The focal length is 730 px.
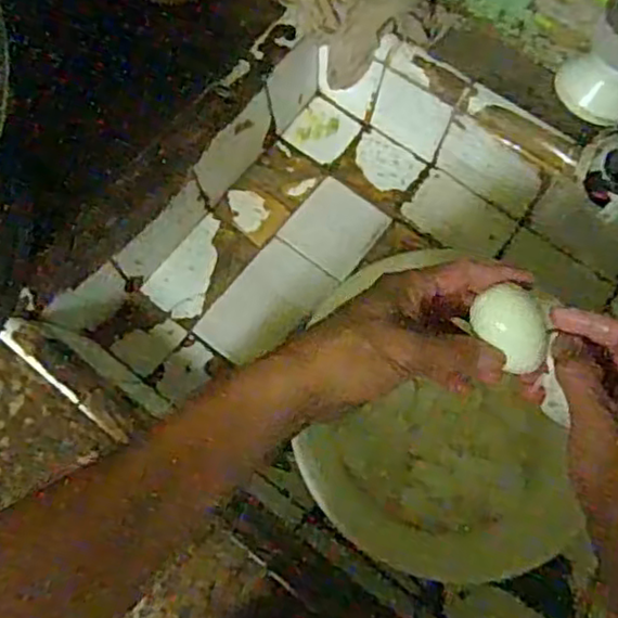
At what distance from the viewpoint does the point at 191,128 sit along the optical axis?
65.0 cm

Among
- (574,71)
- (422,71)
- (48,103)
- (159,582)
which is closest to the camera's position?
(574,71)

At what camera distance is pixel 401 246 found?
2.423 ft

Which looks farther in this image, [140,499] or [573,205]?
[573,205]

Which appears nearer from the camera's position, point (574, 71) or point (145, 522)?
point (574, 71)

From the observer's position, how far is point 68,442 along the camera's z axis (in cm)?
55.9

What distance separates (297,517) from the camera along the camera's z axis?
55.8 cm

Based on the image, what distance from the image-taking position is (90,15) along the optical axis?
0.602m

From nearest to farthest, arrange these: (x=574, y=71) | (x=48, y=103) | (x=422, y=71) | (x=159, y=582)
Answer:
1. (x=574, y=71)
2. (x=159, y=582)
3. (x=48, y=103)
4. (x=422, y=71)

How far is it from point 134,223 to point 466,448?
1.146 feet

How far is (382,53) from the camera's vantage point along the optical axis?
0.676 metres

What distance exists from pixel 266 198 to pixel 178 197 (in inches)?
3.87

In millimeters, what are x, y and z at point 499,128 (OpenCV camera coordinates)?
(179, -171, 672)

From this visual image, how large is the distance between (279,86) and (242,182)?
106 mm

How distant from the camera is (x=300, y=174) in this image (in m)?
0.741

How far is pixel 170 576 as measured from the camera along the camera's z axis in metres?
0.528

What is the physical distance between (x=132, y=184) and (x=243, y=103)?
0.132 metres

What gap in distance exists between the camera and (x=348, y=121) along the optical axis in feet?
2.513

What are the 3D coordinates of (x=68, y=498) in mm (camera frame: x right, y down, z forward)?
(-175, 136, 548)

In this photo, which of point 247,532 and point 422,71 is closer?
point 247,532

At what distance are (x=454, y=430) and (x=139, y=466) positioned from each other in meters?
0.267

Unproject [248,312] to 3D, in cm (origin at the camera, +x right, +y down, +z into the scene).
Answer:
(-5.9, 0.2, 71.6)

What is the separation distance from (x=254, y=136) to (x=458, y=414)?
33.1cm
